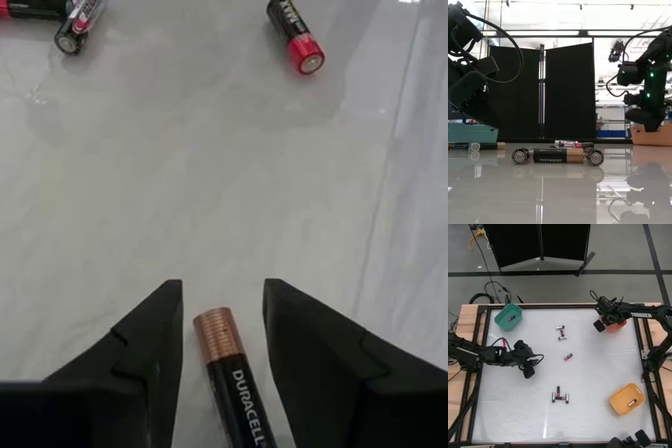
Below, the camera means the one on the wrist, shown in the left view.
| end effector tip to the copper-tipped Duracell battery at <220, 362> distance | 3 cm |
